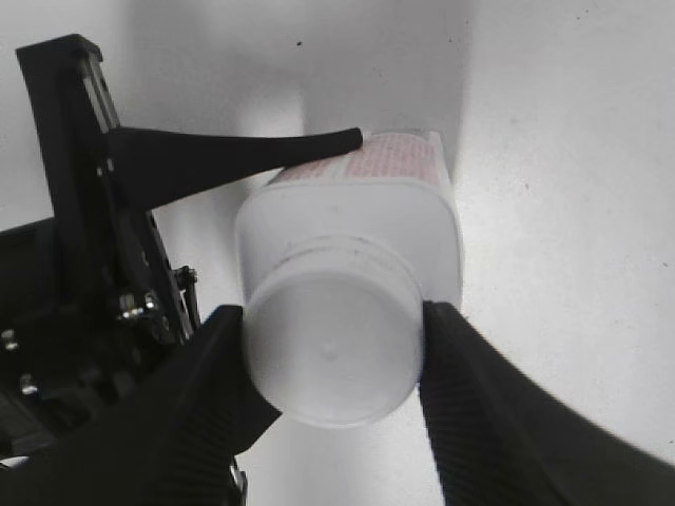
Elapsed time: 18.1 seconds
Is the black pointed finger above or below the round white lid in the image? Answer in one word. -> Above
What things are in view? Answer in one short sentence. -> A white bottle with a round lid and a partly visible label, black gripper parts and a pale surface are in view.
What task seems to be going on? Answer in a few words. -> Grasping a white bottle
Say which is more distant from the camera: the red-and-pink label located at <389, 160> or point <340, 77>. -> Point <340, 77>.
I need the actual distance from the red-and-pink label located at <389, 160> to point <238, 154>, not the on-screen one. -> 41 mm.
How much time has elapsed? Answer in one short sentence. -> The elapsed time is 18.1 seconds.
is the round white cap located at <332, 353> closer than 200 mm to the camera -> Yes.
